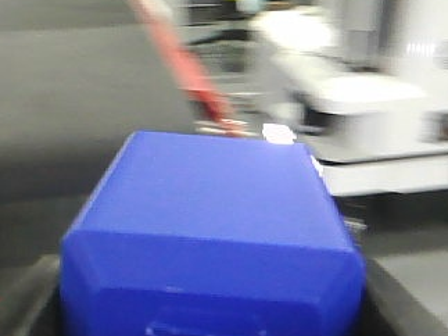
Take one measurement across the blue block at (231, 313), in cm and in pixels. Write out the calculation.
Actual size: about 4.2 cm
Opposite edges: (62, 309), (357, 317)
Size in the image = sqrt((357 - 62)^2 + (317 - 309)^2) = 295 px
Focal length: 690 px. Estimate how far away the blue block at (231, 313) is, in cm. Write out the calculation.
Distance = focal length * actual size / size in the image = 690 * 4.2 / 295 = 9.8 cm
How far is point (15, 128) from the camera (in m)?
0.92
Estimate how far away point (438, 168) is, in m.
2.07
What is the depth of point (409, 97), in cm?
193.3
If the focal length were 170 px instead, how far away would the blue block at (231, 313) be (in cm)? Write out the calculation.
Distance = focal length * actual size / size in the image = 170 * 4.2 / 295 = 2.4 cm
